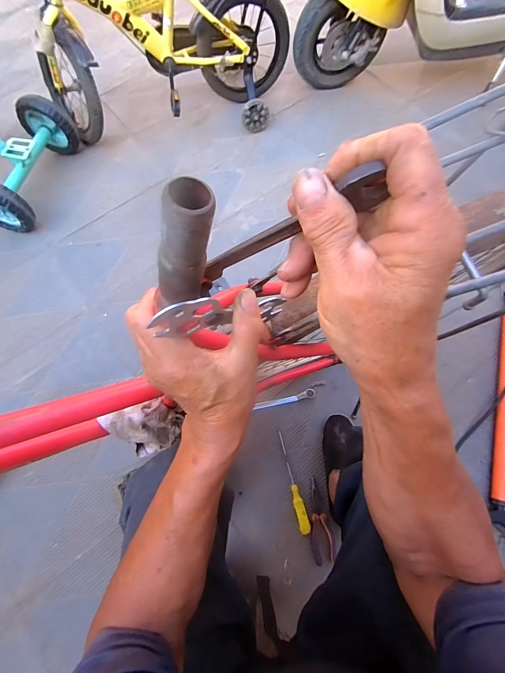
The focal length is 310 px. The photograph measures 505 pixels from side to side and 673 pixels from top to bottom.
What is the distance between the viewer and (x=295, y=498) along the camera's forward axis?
0.752 metres

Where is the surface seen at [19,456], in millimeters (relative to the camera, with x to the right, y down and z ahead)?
(-301, 156, 401)

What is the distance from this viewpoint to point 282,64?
116.7 cm

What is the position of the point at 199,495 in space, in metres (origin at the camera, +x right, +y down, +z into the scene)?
(-0.044, 0.133, 0.258)

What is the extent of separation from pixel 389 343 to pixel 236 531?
759 mm

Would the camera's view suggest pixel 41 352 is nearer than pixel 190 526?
No

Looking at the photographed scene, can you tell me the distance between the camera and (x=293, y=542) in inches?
28.64

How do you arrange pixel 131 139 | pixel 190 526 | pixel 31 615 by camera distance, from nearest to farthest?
pixel 190 526, pixel 31 615, pixel 131 139

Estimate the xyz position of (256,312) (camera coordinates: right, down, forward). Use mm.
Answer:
(3, -17, 224)

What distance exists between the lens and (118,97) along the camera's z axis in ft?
4.443

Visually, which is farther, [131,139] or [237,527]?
[131,139]

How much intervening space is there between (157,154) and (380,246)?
1295 millimetres

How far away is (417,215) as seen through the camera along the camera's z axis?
12.5 centimetres

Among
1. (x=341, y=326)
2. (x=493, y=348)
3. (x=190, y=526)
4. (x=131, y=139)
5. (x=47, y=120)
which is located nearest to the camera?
(x=341, y=326)

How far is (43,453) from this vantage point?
429mm

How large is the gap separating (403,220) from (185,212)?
90 millimetres

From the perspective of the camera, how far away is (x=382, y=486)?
232 millimetres

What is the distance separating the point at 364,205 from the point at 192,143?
1.290m

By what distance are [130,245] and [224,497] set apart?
95.3cm

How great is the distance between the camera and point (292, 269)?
0.568 feet

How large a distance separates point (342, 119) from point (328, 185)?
152.5 cm

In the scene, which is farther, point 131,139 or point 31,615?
point 131,139

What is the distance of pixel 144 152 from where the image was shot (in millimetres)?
1196
